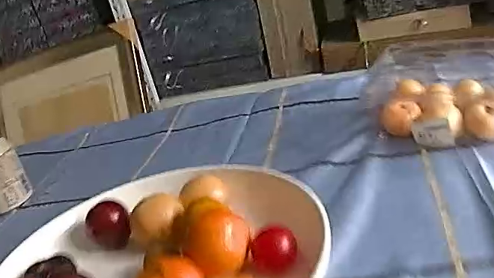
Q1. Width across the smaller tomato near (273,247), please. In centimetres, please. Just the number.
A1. 3.0

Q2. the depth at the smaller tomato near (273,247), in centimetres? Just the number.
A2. 28.4

